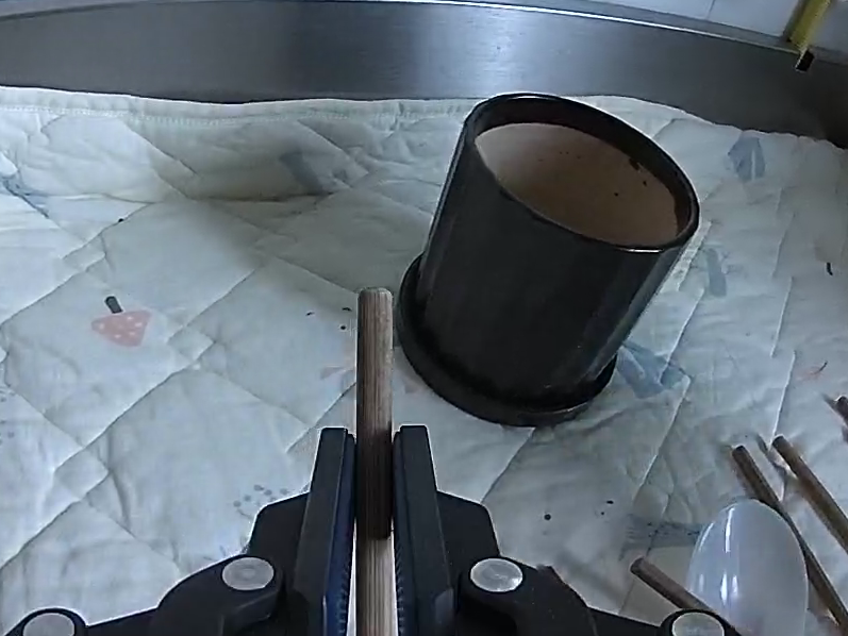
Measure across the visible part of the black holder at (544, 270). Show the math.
Physical span ≈ 15.4 cm
Opposite edges: (486, 419), (605, 112)
Apparent span = √((605 − 486)² + (419 − 112)²) = 329 px
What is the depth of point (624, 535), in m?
0.257
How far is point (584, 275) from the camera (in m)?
0.231
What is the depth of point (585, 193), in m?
0.296
